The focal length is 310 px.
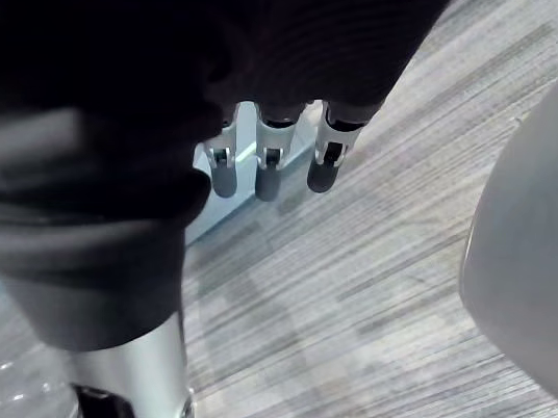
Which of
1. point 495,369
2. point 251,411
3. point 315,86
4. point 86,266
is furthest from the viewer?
point 251,411

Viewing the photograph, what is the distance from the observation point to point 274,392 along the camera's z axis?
61.7 centimetres

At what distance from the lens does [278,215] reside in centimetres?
68.9

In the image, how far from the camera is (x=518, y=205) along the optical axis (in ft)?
0.780

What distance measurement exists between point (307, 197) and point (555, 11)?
51.4 cm

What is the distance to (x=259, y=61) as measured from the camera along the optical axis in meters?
0.066

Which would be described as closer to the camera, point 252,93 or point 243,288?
point 252,93

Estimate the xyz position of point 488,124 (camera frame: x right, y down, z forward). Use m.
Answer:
(0.354, -0.142, 0.560)

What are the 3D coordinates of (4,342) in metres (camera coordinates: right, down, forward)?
(-0.343, 0.167, 0.365)

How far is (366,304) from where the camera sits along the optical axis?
578 mm

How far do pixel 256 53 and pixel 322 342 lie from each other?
61.3 centimetres

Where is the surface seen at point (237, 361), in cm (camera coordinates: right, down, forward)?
(-9.0, 33.4, 66.4)

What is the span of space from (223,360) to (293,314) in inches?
7.98

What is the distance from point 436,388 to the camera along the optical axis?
511 mm

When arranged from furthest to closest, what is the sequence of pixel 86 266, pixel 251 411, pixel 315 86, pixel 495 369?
1. pixel 251 411
2. pixel 495 369
3. pixel 315 86
4. pixel 86 266

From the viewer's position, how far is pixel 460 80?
0.594 m

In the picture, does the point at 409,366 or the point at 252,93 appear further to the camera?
the point at 409,366

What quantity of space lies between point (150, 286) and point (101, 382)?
2.8 centimetres

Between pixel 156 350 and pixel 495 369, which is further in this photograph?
pixel 495 369

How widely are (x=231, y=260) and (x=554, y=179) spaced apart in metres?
0.597

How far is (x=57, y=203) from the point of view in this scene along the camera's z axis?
1.98 inches

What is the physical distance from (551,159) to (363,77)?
212 mm

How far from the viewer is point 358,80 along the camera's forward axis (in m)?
0.080
